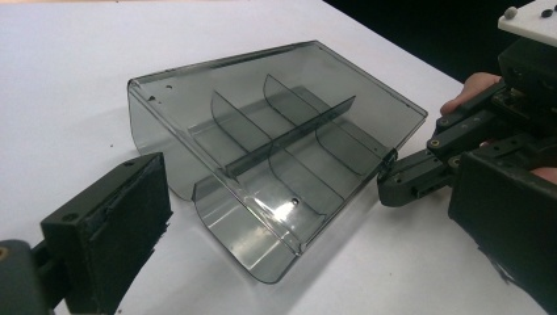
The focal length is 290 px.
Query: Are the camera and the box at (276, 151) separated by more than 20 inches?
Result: no
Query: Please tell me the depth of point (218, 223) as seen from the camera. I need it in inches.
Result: 6.2 inches
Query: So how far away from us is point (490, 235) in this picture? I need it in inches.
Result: 2.7 inches
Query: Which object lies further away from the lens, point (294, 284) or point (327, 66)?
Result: point (327, 66)
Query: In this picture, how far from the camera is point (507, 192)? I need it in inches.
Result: 2.5 inches
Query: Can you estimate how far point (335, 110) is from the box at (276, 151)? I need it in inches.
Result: 3.2 inches
